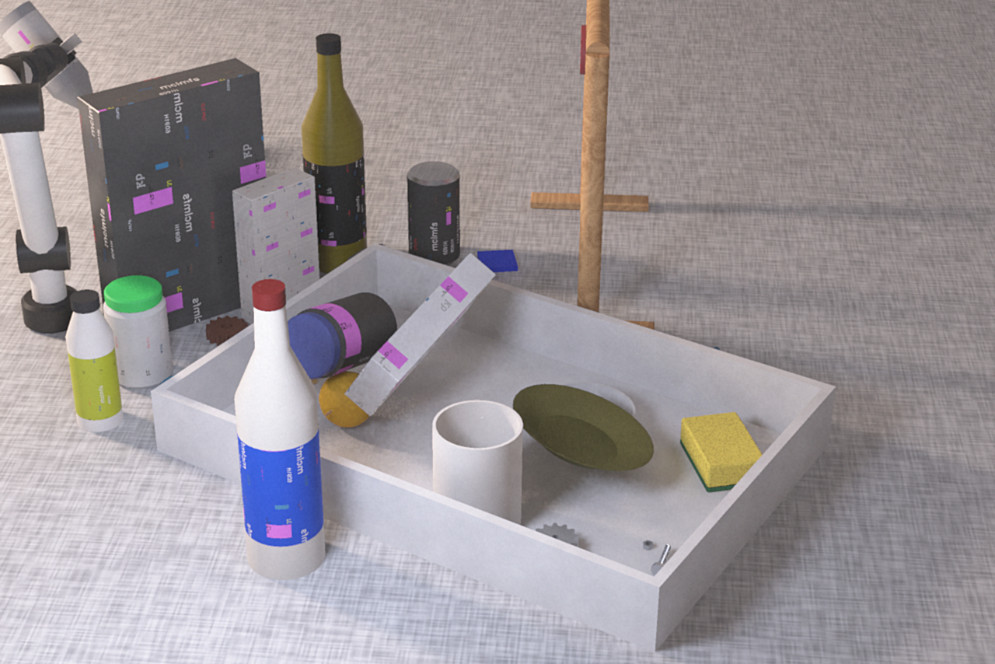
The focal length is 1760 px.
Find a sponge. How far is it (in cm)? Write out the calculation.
Pixel: (718, 449)
Edge pixels: (691, 462), (747, 431)
Size in the image = √((747 − 691)² + (462 − 431)²) = 64 px
True size ≈ 6.9 cm
Distance from the camera = focal length × true size ÷ size in the image = 1760 × 6.9 ÷ 64 = 189.8 cm
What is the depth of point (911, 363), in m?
2.042
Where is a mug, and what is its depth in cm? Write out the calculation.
Pixel: (480, 468)
Edge pixels: (477, 400), (477, 508)
Size in the image = 508 − 400 = 108 px
True size ≈ 11.3 cm
Distance from the camera = focal length × true size ÷ size in the image = 1760 × 11.3 ÷ 108 = 184.1 cm
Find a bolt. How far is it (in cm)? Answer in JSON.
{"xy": [661, 560], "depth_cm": 169.7}
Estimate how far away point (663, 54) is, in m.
2.878
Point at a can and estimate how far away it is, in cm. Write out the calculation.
Pixel: (434, 211)
Edge pixels: (408, 213), (459, 213)
Size in the image = 459 − 408 = 51 px
True size ≈ 6.4 cm
Distance from the camera = focal length × true size ÷ size in the image = 1760 × 6.4 ÷ 51 = 220.9 cm
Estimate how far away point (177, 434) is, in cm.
184.5
